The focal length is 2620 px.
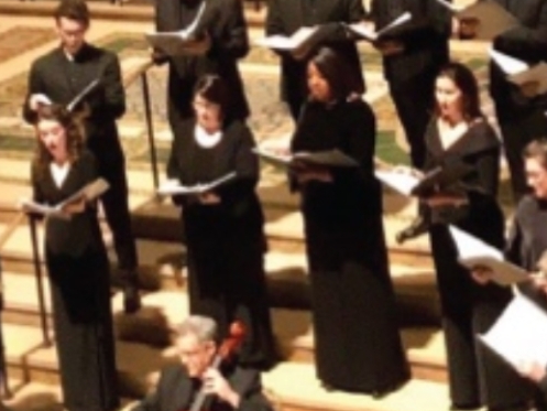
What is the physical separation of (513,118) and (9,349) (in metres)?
2.71

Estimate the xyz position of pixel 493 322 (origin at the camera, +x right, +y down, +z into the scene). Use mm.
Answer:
(935, 495, 11121)

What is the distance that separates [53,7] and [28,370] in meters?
5.81

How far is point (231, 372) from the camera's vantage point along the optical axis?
1020cm

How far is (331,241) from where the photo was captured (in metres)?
11.5

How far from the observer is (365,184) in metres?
11.4

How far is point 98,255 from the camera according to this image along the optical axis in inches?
460

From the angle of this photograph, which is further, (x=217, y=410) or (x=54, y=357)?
(x=54, y=357)

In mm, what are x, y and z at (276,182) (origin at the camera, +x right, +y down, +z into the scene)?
(17, -120, 13638)

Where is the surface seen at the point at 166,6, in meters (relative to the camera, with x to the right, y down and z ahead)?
(-0.52, -0.97, 12.75)

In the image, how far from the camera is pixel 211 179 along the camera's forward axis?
37.5ft

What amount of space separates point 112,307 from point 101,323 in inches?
33.3

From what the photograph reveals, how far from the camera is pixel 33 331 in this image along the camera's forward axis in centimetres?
1293

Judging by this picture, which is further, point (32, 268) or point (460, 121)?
point (32, 268)

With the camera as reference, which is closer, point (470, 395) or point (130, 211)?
point (470, 395)

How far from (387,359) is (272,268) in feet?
4.28

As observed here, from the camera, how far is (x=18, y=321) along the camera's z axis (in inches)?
514

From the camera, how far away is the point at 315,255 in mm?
11600

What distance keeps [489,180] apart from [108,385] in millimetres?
2129

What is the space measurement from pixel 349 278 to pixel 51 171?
1396mm

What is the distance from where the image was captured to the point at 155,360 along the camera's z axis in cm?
1236
